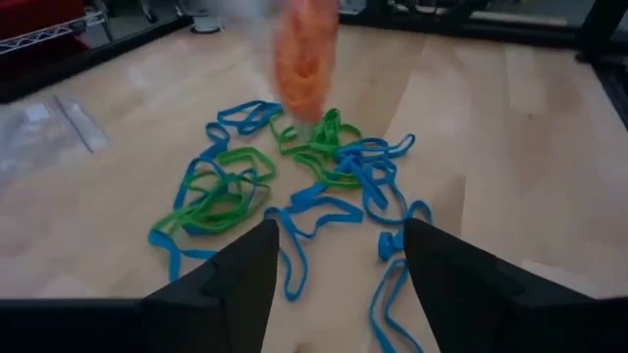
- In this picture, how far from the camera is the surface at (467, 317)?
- 7.1 centimetres
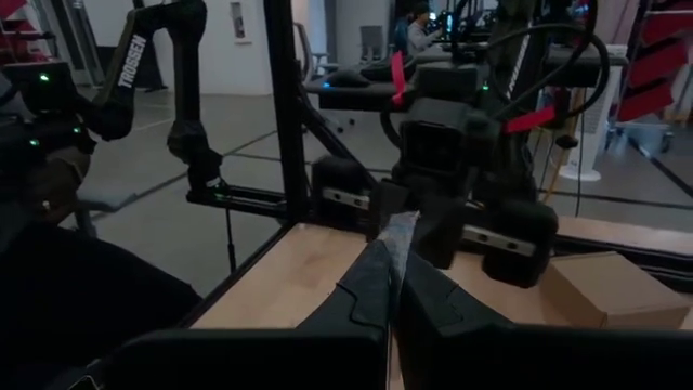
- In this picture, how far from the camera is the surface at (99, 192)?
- 89.1 centimetres
